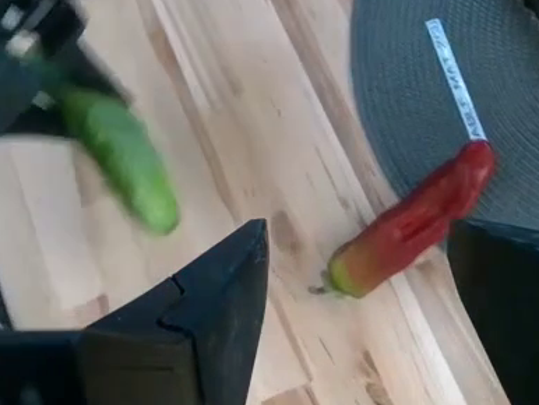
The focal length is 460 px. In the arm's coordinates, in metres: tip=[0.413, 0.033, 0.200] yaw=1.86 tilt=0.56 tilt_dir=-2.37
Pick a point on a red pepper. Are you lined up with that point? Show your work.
Red pepper: at (407, 226)
Going straight down, the gripper lands at: (416, 226)
Offset right in the picture ~ -0.006 m
Offset up in the picture ~ 0.000 m
Picture right, in the arm's axes = (cos(yaw), sin(yaw)) = (cos(1.86), sin(1.86)) = (-0.285, 0.958)
Picture up, in the arm's axes = (-sin(yaw), cos(yaw)) = (-0.958, -0.285)
Move = offset right * picture right + offset up * picture up = -0.006 * (-0.285, 0.958) + 0.000 * (-0.958, -0.285) = (0.002, -0.006) m
New position = tip + move = (0.413, 0.033) + (0.002, -0.006) = (0.415, 0.027) m
Length of the move = sqrt(0.002**2 + (-0.006)**2) = 0.006 m
Lined up (within 0.02 m)? 0.006 < 0.02, so yes
